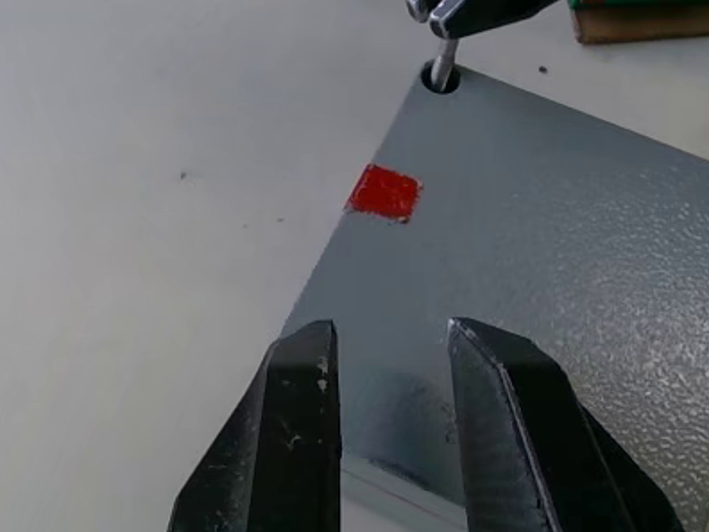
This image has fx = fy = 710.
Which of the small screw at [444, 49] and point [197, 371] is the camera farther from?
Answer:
Point [197, 371]
